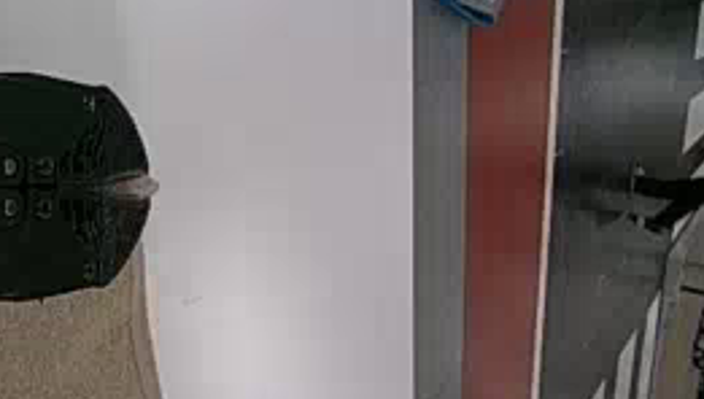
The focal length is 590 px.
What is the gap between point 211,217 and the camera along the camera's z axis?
291 mm

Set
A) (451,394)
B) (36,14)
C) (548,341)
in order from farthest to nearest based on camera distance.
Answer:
(548,341)
(451,394)
(36,14)

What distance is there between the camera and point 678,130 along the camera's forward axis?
217.95 inches

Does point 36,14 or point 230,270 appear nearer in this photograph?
point 36,14

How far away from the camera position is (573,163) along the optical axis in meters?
3.255

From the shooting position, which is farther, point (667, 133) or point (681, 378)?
point (681, 378)

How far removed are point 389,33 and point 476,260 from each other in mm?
2153

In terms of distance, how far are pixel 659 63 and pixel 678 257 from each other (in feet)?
8.903

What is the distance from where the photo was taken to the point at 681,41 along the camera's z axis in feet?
16.447

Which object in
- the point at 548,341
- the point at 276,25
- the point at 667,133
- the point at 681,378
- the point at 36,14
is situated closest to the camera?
the point at 36,14

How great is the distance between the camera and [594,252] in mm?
3857

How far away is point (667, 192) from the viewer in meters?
5.354

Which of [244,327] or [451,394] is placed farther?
[451,394]

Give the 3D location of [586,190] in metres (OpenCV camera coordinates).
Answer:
(1.400, -0.057, 3.508)

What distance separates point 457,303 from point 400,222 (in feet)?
6.631

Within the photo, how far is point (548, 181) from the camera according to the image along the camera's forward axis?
299.1 centimetres

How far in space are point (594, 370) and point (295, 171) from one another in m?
4.614

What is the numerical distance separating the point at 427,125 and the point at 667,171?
4296 mm

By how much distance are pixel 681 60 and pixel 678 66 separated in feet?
0.238

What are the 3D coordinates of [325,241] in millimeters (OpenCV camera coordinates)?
(-17, 26, 363)

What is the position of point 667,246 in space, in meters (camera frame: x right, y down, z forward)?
(3.208, 0.480, 5.981)

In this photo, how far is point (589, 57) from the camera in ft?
10.528

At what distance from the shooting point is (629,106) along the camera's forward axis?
4.031 meters
